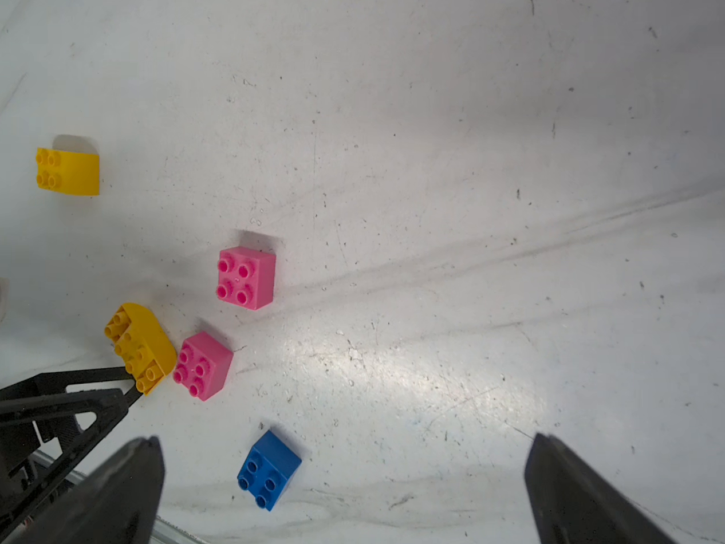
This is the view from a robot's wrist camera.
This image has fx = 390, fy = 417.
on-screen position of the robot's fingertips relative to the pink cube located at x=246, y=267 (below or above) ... below
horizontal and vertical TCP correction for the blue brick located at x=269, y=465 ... 5.0 centimetres to the left, 15.1 centimetres down
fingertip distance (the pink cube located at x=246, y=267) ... 16.0 centimetres
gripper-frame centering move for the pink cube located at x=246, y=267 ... 6.2 centimetres to the left, 3.3 centimetres down
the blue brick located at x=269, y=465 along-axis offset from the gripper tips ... 10.4 centimetres
